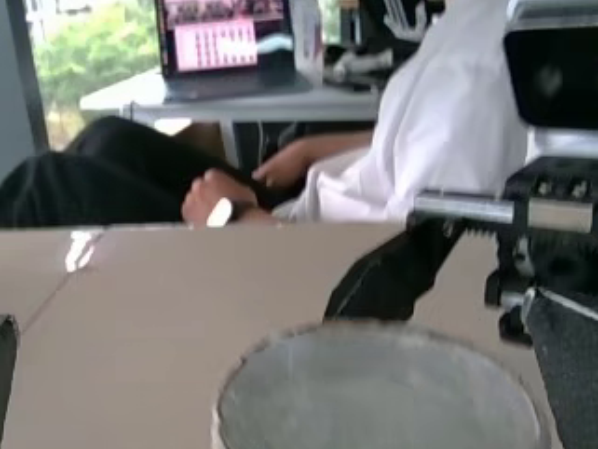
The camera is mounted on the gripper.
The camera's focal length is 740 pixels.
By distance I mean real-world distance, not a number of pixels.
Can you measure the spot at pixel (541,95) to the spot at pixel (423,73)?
0.643 m

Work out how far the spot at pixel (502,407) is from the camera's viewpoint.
0.136 m

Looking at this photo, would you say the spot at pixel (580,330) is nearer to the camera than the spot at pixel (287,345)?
yep

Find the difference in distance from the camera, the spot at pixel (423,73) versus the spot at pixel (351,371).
0.705 m

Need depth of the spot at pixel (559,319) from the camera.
0.100 m

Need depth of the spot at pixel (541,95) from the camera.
0.227 m

